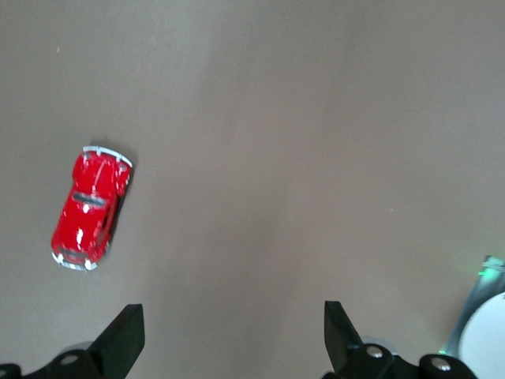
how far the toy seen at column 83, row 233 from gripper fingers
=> Something like 179 millimeters.
